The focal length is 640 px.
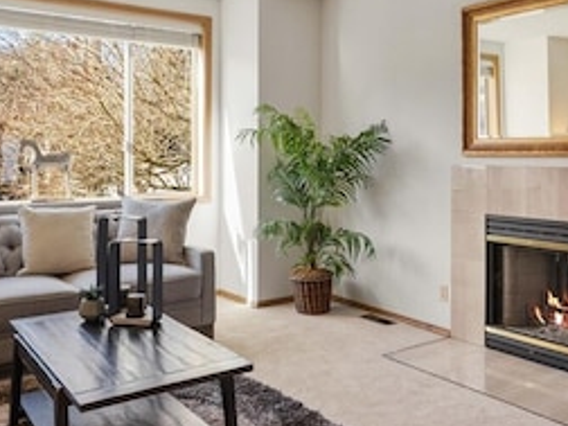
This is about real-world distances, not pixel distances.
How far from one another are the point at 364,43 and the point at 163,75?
1.75 meters

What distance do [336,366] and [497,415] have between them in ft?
3.31

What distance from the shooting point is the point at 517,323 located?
12.8ft

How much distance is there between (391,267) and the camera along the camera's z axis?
15.5 feet

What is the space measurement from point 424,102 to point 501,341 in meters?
1.68

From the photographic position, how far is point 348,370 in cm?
358

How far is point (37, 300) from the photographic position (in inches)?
143

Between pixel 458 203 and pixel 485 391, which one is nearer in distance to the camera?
pixel 485 391

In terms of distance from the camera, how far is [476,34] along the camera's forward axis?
3908 millimetres

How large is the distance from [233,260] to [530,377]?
281cm

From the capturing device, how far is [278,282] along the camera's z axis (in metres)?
5.26

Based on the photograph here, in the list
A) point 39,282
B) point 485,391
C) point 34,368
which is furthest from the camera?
point 39,282

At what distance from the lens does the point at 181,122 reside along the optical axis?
5.57 meters

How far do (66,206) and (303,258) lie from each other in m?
1.83

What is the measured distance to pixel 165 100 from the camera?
5476 mm

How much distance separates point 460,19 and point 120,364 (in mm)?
2968

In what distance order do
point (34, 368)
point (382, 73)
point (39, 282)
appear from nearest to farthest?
1. point (34, 368)
2. point (39, 282)
3. point (382, 73)

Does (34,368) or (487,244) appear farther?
(487,244)

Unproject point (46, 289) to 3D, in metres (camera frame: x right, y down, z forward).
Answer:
(-1.27, 0.40, 3.71)

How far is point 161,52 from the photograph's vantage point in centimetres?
541

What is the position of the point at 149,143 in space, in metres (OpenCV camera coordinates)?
(-1.08, -0.60, 5.45)

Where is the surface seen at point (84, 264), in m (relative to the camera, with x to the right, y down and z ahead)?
(-1.19, 0.30, 4.12)

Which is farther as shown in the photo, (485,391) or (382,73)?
(382,73)
